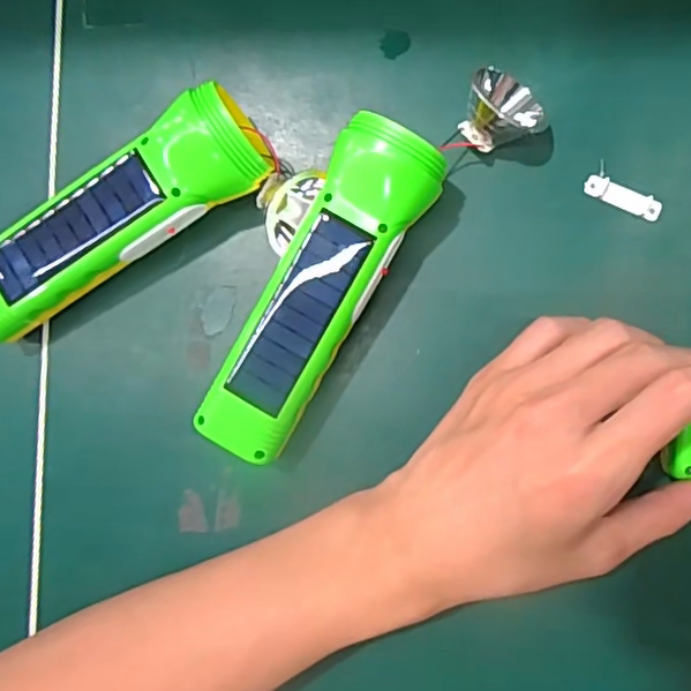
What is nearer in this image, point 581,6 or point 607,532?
point 607,532

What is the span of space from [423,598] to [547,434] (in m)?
0.09

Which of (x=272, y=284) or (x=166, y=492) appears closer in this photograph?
(x=272, y=284)

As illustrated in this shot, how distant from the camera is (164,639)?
293 millimetres

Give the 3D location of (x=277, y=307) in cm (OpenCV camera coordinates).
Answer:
(-3.0, -1.8, 29.9)

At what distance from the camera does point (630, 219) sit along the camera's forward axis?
31.2 centimetres

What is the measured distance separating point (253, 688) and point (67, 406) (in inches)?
6.59

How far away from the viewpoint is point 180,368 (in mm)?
345

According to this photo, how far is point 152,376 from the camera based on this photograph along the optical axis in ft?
1.14

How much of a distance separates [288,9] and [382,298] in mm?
158

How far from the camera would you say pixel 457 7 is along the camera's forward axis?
0.32 meters

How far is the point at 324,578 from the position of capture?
0.28 meters

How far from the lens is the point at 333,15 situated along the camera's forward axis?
0.34 m

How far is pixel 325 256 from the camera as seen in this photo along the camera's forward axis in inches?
11.55

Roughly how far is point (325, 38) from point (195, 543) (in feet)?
0.87

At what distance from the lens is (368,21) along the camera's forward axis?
0.33m

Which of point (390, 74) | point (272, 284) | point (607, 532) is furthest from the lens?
point (390, 74)

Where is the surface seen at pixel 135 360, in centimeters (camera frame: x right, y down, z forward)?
(-10.7, 0.7, 34.8)

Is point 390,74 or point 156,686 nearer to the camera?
point 156,686

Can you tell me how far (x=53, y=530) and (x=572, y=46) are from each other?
1.173ft

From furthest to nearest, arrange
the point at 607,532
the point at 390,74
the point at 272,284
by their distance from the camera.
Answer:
the point at 390,74
the point at 272,284
the point at 607,532

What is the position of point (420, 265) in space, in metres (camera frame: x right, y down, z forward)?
(0.038, -0.040, 0.326)

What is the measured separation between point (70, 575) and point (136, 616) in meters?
0.06
